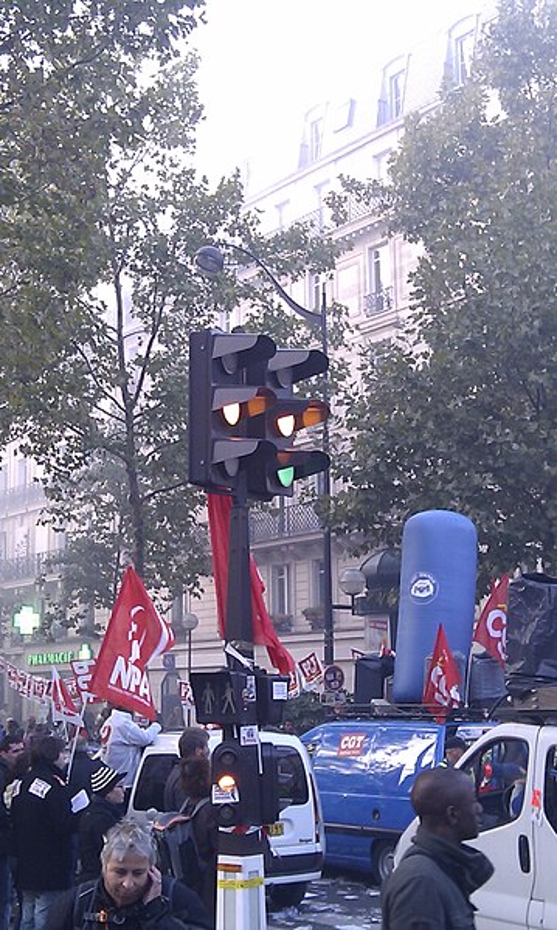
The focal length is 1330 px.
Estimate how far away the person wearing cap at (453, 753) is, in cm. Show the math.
Edges: (459, 737), (447, 767)
True size ≈ 29.9 cm
Apparent size = √((459 − 447)² + (767 − 737)²) = 32 px
Distance from the camera = focal length × true size / apparent size = 1330 × 29.9 / 32 = 1242.7 cm
